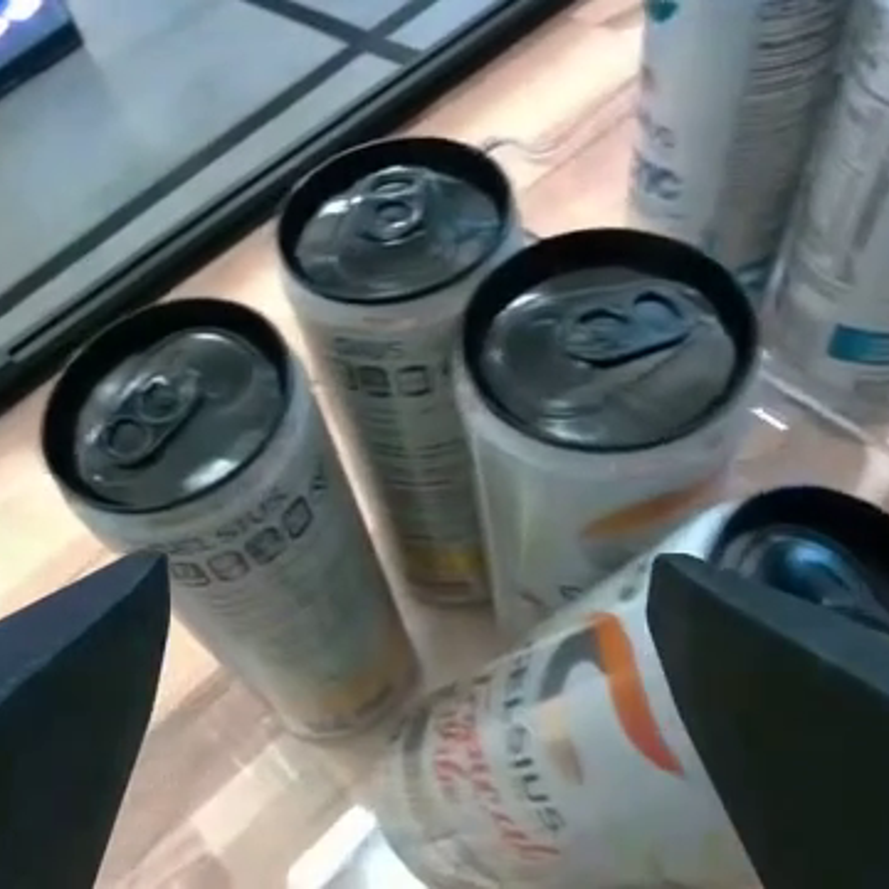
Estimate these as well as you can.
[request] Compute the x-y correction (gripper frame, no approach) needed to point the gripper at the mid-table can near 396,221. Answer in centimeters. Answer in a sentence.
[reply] To line the gripper up with the mid-table can near 396,221 in its own frame, it should move 0.3 cm right and 4.3 cm up.
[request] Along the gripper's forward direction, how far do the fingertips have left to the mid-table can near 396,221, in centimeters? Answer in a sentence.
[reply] For the fingertips to be even with the mid-table can near 396,221, the arm must advance 9.4 cm.
